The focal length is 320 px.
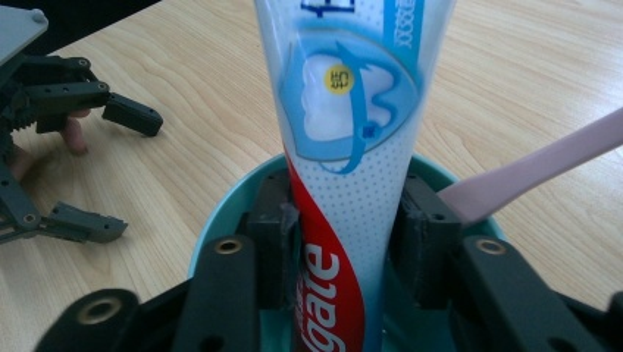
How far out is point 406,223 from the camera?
76mm

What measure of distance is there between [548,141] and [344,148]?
0.22 metres

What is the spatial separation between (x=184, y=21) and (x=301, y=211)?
1.212ft

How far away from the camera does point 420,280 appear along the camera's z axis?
0.238ft

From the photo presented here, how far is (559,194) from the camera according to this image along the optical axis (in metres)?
0.20

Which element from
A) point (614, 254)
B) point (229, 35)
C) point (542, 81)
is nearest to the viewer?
point (614, 254)

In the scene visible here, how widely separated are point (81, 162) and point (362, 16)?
0.915ft

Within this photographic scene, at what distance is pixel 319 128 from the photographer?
0.210 feet

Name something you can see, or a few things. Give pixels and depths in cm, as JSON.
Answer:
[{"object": "pink handle", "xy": [545, 165], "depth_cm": 7.3}]

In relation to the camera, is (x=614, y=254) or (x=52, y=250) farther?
(x=52, y=250)

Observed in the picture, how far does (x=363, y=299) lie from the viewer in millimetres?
78

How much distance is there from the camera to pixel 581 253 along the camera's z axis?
0.18 m

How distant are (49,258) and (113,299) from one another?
0.21m

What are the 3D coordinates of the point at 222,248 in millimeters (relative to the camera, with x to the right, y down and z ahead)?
(-19, 16, 68)

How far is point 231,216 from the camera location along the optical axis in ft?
0.30

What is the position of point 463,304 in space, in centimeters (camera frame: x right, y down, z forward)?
(3.1, 2.7, 6.5)

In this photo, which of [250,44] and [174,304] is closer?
[174,304]

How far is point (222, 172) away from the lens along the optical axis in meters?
0.23
